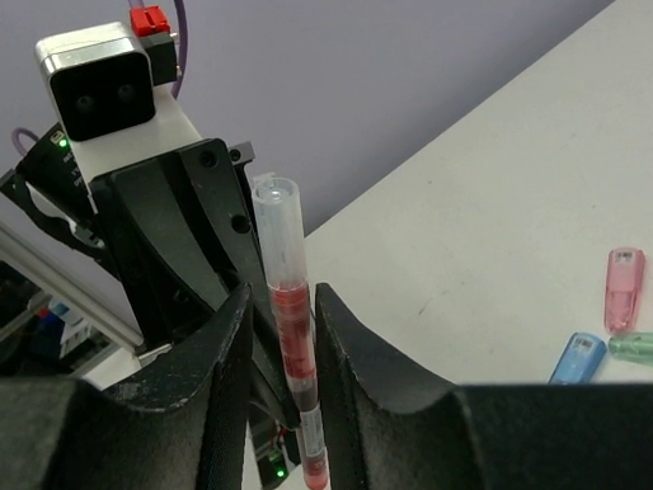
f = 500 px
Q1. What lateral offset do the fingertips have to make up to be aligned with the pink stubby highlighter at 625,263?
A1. Right by 29.9 centimetres

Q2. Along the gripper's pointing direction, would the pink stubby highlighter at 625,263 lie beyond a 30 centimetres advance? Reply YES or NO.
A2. NO

